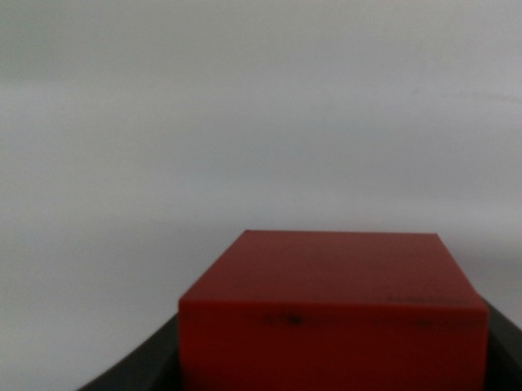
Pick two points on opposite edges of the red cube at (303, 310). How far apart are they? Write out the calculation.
Physical size ≈ 5.9 cm
Edge pixels: (178, 310), (487, 310)
Size in pixels = 487 - 178 = 309 px
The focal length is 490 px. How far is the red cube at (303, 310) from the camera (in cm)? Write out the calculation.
Depth = focal length × physical size / size in pixels = 490 × 5.9 / 309 = 9.4 cm
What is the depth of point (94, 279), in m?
0.171
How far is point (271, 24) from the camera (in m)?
0.163
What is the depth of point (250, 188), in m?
0.166
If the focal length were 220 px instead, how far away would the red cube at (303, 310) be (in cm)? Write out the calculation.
Depth = focal length × physical size / size in pixels = 220 × 5.9 / 309 = 4.2 cm
